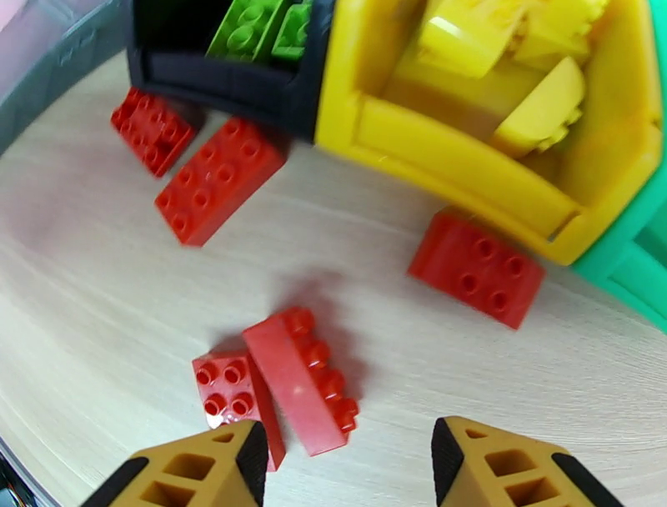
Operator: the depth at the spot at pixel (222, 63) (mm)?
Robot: Roughly 128 mm from the viewpoint.
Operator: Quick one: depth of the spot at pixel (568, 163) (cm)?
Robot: The camera is 13.5 cm from the spot at pixel (568, 163).
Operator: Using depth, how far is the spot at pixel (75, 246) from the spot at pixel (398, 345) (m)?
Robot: My estimate is 0.221 m.
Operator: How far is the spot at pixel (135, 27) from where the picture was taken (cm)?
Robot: 11.9 cm, roughly.
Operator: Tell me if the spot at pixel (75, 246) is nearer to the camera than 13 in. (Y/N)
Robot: Y.
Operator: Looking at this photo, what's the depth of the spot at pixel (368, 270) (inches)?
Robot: Close to 6.5 in.
